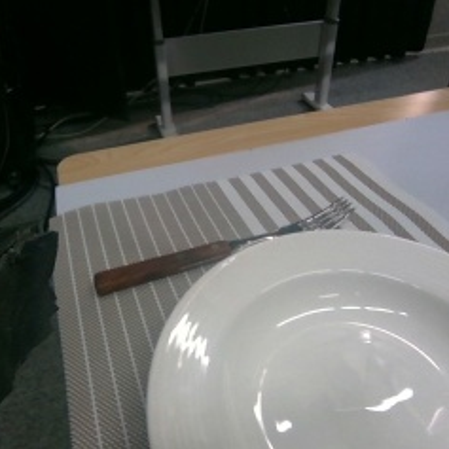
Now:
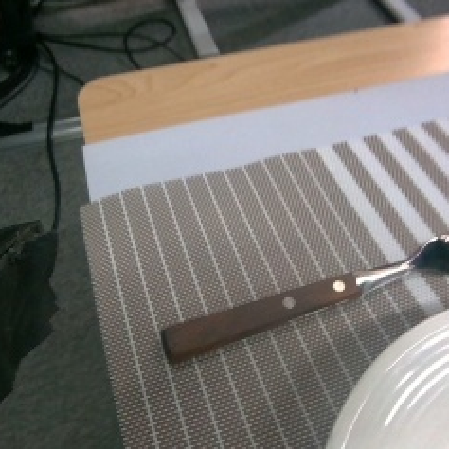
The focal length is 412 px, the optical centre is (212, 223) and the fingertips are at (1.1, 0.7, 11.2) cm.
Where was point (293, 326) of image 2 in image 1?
[184, 274]
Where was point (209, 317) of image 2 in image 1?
[126, 266]
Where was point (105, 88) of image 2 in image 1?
[77, 160]
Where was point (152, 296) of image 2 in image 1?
[91, 260]
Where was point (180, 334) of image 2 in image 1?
[106, 276]
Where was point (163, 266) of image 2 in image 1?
[101, 243]
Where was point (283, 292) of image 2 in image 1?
[178, 252]
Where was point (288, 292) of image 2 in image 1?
[182, 251]
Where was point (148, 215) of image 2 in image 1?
[95, 220]
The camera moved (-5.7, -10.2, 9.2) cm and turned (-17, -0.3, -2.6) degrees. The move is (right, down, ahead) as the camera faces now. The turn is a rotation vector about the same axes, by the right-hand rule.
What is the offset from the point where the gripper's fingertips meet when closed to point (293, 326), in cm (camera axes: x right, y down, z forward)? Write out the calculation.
In image 1: (184, 274)
Lens distortion: small
Corrected for the turn = (184, 274) rotated by (17, 0.3, 2.6) degrees = (186, 150)
Disparity in y = 150 - 326 = -176 px
Pixels from centre = 150 - 223 = -73 px
Depth = (focal length * move down - pixels from centre * move ahead) / disparity = (412 * (-10.2) - (-73) * 9.2) / (-176) = (-4202.4 - (-671.6)) / (-176) = -3530.8 / (-176) = 20.1 cm
Right of the camera = (x - centre x) * depth / focal length = (293 - 212) * 20.1 / 412 = 4.0 cm
Down from the camera = (y - centre y) * depth / focal length = (326 - 223) * 20.1 / 412 = 5.0 cm
Offset = (right, down, depth) - fingertips = (4.0, 5.0, 20.1) - (1.1, 0.7, 11.2) = (2.9, 4.3, 8.9) cm
Between the fingers? no
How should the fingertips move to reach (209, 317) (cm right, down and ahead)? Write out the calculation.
In image 1: (126, 266)
Lens distortion: small
Corrected for the turn = (126, 266) rotated by (17, 0.3, 2.6) degrees = (128, 139)
Disparity in y = 139 - 317 = -178 px
Pixels from centre = 139 - 223 = -84 px
Depth = (focal length * move down - pixels from centre * move ahead) / disparity = (412 * (-10.2) - (-84) * 9.2) / (-178) = (-4202.4 - (-772.8)) / (-178) = -3429.6 / (-178) = 19.3 cm
Right of the camera = (x - centre x) * depth / focal length = (209 - 212) * 19.3 / 412 = -0.1 cm
Down from the camera = (y - centre y) * depth / focal length = (317 - 223) * 19.3 / 412 = 4.4 cm
Offset = (right, down, depth) - fingertips = (-0.1, 4.4, 19.3) - (1.1, 0.7, 11.2) = (-1.2, 3.7, 8.1) cm
Between the fingers? no
